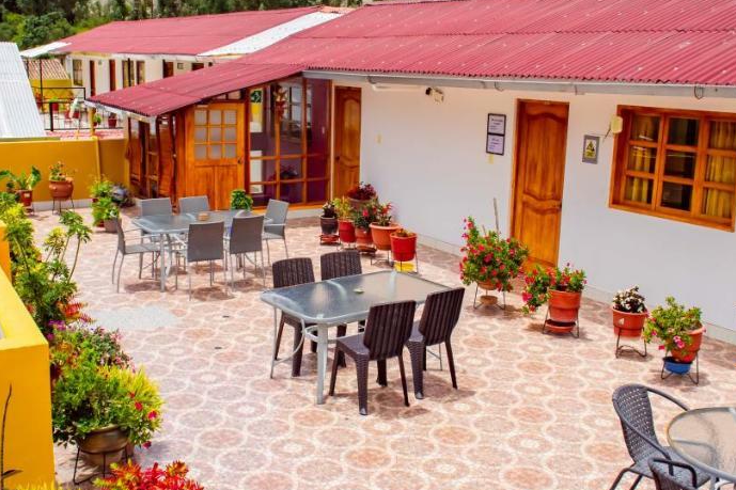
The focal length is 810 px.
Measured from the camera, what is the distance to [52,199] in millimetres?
16371

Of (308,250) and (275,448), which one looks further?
(308,250)

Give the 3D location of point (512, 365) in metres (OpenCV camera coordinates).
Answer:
(1.46, 1.23, 8.32)

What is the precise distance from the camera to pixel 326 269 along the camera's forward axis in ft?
28.0

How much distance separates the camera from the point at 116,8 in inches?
1811

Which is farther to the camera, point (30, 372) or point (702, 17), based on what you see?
point (702, 17)

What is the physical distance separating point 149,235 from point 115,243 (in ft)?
7.88

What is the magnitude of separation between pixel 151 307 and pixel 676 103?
668 cm

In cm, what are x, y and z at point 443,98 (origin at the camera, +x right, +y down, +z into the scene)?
(120, -235, 1295)

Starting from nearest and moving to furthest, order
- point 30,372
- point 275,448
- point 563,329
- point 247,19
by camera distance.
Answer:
point 30,372 < point 275,448 < point 563,329 < point 247,19

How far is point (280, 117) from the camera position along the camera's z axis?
1494 cm

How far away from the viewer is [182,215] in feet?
38.6

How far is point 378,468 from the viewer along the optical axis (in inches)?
240

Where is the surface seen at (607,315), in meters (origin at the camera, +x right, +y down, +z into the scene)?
(2.95, 0.87, 10.13)

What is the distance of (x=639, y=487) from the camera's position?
596 cm

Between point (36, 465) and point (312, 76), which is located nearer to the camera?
point (36, 465)

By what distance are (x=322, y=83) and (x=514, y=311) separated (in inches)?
310

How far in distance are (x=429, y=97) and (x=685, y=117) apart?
472 centimetres

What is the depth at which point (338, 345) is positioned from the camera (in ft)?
23.6

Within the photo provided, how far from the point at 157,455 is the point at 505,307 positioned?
17.5 ft

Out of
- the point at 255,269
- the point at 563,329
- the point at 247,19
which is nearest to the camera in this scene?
the point at 563,329

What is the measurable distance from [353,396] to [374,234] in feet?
18.4

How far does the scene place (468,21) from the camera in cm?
1437
